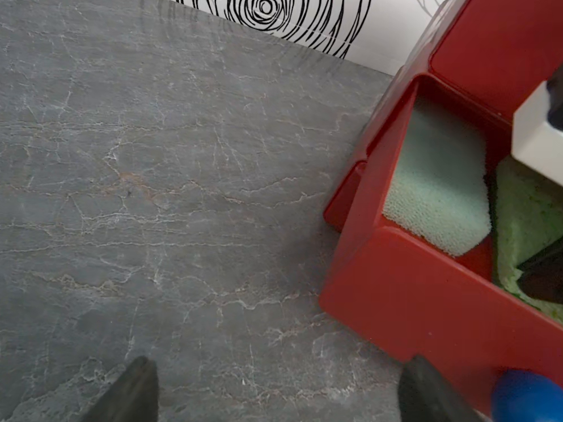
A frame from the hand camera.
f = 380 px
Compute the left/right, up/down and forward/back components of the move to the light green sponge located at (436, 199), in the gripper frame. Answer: Right 96 mm, down 36 mm and forward 130 mm
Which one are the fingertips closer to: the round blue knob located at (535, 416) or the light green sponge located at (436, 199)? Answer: The round blue knob
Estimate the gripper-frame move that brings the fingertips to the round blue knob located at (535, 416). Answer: Right 92 mm, down 51 mm and forward 20 mm
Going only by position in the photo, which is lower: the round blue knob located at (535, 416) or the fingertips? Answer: The round blue knob located at (535, 416)
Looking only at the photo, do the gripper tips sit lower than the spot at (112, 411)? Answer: No
